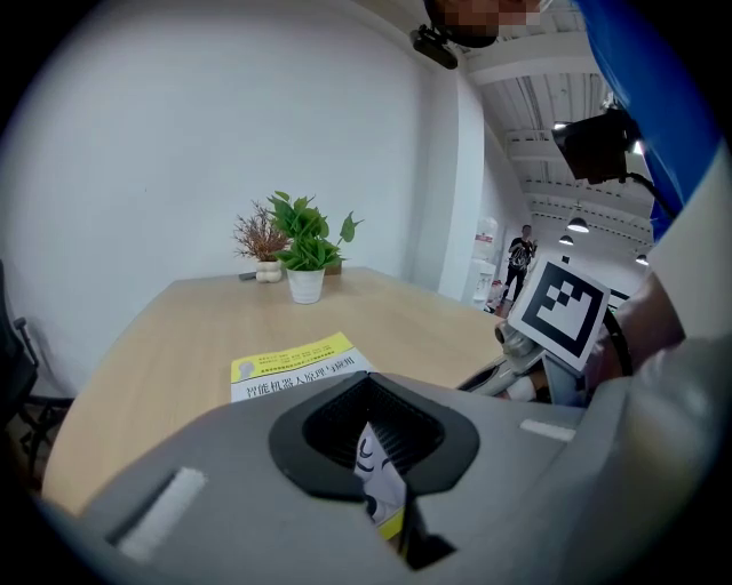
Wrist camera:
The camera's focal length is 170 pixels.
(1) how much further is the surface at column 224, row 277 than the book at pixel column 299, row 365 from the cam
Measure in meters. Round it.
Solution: 0.39 meters
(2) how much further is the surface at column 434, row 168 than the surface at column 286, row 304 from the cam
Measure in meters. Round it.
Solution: 0.64 meters
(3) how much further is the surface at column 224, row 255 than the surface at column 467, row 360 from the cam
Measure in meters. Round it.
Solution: 0.33 meters
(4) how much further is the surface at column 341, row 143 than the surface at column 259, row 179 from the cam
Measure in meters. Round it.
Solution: 0.13 meters
